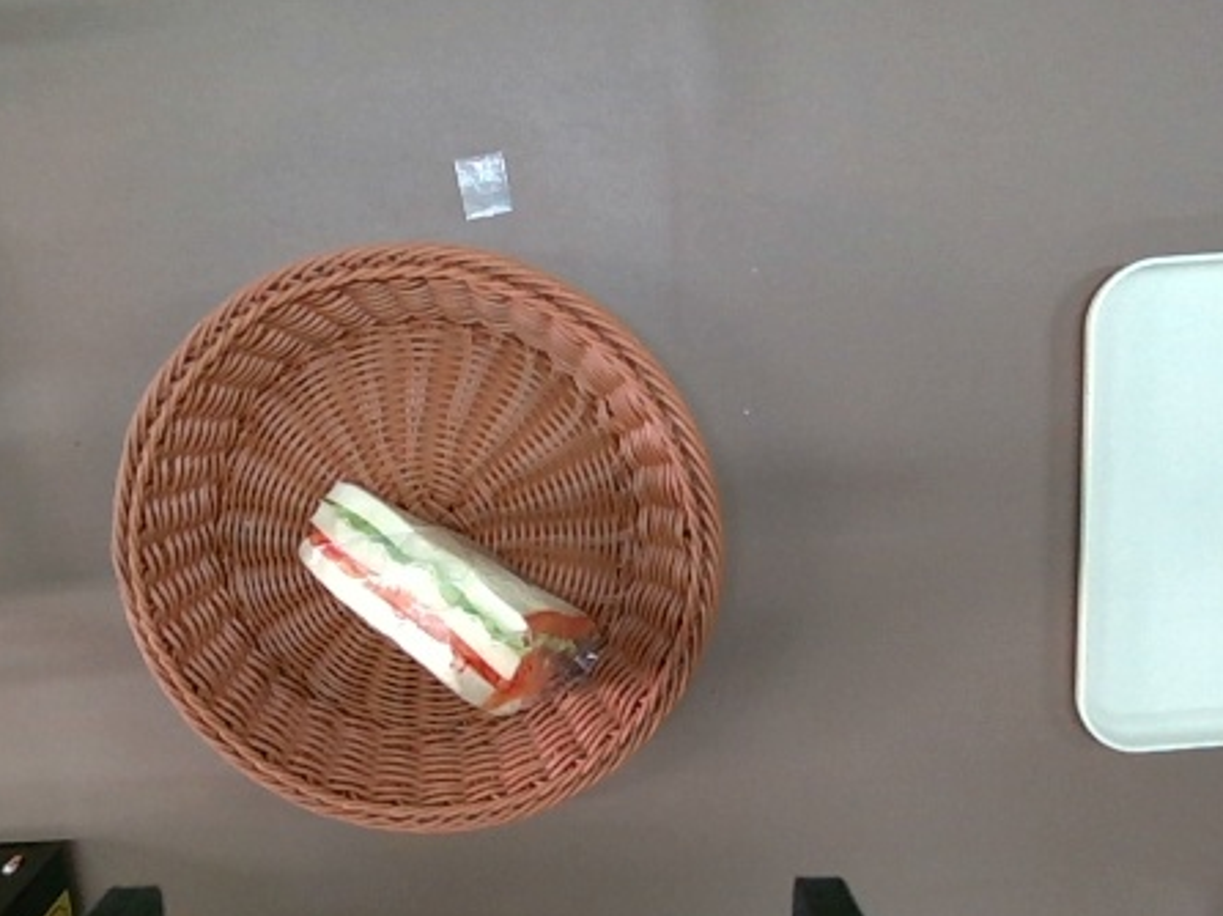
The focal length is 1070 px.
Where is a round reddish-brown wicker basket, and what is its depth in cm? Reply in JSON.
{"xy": [215, 437], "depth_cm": 53.8}
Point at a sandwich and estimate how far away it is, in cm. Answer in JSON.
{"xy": [448, 601], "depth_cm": 47.3}
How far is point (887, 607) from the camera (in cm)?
57.3
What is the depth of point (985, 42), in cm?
51.8
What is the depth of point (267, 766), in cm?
53.9
